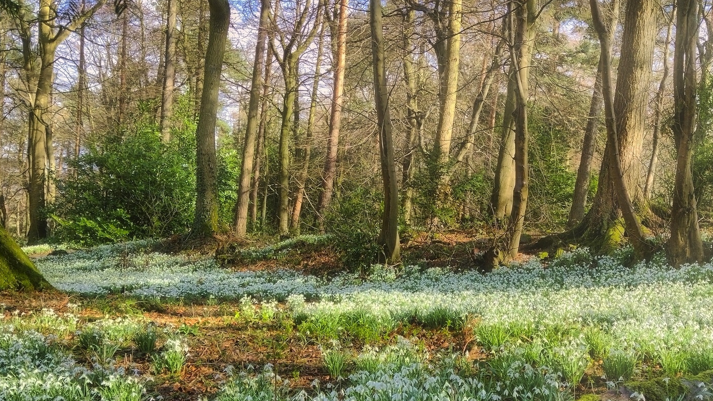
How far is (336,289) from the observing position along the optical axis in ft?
34.4

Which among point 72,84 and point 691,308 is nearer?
point 691,308

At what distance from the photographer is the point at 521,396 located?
3.70 metres

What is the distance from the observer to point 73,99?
102 feet

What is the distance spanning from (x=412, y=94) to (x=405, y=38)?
24.9 ft

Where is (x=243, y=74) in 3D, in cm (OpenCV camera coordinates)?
(-480, -540, 2490)

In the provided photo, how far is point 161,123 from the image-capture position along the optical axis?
78.8 feet

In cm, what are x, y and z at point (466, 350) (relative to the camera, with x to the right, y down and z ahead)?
(106, 145, 558)

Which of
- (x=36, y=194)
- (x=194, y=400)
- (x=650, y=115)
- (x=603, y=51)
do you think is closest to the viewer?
(x=194, y=400)

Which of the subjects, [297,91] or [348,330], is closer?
[348,330]

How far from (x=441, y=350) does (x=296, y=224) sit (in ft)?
56.8

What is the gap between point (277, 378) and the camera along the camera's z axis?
4048 millimetres

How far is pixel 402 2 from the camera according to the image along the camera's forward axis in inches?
648

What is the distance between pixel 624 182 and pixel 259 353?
7803mm

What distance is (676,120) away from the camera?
909 cm

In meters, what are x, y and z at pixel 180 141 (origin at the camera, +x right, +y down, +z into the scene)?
(-7.26, -2.46, 24.20)

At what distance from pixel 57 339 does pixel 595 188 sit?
20.8 metres

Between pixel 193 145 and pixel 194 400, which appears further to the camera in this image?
pixel 193 145

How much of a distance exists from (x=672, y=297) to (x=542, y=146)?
46.5 feet

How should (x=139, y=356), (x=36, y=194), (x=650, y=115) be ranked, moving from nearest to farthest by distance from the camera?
1. (x=139, y=356)
2. (x=650, y=115)
3. (x=36, y=194)

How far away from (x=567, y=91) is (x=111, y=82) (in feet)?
78.4

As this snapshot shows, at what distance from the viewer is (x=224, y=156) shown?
84.3 feet

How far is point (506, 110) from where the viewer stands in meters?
15.0
